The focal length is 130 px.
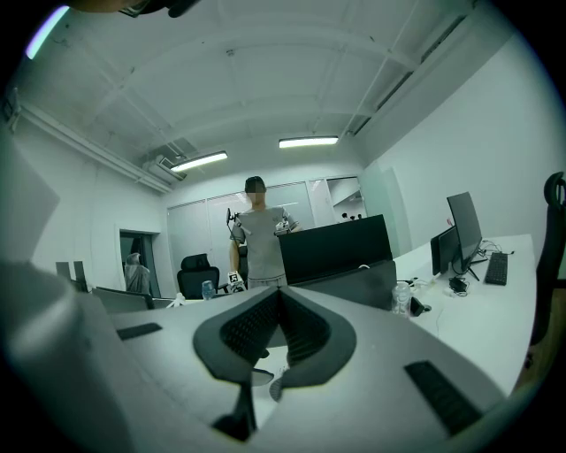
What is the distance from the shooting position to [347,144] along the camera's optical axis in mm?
3055

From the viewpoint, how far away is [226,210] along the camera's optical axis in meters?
2.814

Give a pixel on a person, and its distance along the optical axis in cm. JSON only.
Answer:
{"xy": [257, 238], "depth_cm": 112.5}

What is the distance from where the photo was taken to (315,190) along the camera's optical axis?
287.0cm

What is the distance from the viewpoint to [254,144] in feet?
9.830

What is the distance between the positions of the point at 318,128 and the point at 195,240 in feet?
12.977

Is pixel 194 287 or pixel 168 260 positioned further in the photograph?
pixel 168 260

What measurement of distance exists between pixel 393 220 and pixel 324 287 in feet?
8.317

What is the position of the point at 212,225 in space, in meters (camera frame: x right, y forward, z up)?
(-1.552, 2.773, -0.061)

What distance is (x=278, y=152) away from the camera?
9.780 ft

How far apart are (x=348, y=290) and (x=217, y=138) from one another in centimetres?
355.9

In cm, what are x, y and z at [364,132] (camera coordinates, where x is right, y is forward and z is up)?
(209.4, 270.2, 229.6)

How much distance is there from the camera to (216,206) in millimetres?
2819

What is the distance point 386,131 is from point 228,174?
362.3cm

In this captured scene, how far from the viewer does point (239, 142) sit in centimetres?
299.8

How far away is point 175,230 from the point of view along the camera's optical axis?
9.026ft

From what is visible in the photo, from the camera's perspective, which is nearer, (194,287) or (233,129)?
(194,287)

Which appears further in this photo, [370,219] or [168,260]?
[168,260]
